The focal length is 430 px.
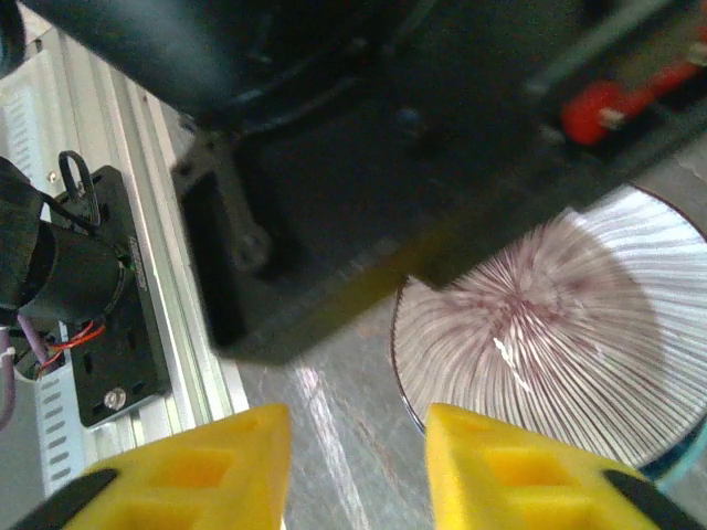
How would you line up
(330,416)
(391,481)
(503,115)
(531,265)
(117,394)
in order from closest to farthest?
(503,115) → (531,265) → (391,481) → (330,416) → (117,394)

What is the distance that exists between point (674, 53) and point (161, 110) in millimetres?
396

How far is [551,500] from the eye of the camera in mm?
58

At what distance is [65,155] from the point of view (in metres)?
0.35

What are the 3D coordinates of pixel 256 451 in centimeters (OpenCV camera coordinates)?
(-1.6, 3.1, 7.0)

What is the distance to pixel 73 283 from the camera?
0.894ft

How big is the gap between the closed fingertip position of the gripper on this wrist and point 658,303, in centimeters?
13.1

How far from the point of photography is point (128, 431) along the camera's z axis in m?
0.29

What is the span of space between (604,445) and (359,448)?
0.13 m

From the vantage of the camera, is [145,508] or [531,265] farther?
[531,265]

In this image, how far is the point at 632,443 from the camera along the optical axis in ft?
0.51

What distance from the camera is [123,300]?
31.0 centimetres

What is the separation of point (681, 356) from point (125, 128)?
0.42 m

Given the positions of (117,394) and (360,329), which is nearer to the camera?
(360,329)

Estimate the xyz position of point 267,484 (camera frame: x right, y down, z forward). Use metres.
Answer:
(-0.015, 0.038, 0.074)

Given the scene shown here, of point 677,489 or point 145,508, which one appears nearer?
point 145,508

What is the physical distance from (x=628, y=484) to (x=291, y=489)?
0.739 ft

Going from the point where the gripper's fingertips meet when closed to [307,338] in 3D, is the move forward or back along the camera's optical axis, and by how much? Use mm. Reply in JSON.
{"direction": "back", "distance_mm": 43}

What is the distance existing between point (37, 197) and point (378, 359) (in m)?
0.21

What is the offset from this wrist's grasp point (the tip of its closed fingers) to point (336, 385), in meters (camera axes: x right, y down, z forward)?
(-0.013, 0.039, 0.162)

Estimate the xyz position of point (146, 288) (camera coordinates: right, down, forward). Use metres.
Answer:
(-0.155, 0.020, 0.316)

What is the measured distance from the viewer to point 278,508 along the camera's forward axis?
8.4 centimetres

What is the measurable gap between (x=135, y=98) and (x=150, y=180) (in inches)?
3.60

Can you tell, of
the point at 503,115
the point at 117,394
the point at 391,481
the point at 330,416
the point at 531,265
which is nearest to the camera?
the point at 503,115

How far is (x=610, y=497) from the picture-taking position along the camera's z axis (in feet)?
0.19

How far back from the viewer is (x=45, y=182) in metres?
0.39

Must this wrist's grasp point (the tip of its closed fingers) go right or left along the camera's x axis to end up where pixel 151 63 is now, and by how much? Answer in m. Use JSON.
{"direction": "left", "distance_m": 0.023}
